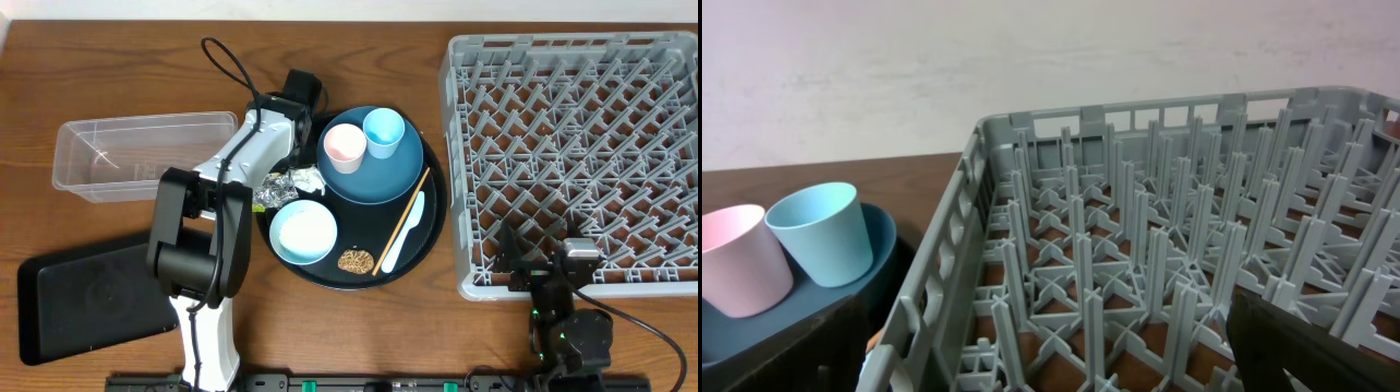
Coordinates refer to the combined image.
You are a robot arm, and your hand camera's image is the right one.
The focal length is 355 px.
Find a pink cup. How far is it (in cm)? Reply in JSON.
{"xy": [741, 261], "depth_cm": 28.8}
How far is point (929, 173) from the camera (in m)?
0.56
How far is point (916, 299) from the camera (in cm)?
20.7
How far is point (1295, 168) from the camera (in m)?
0.34
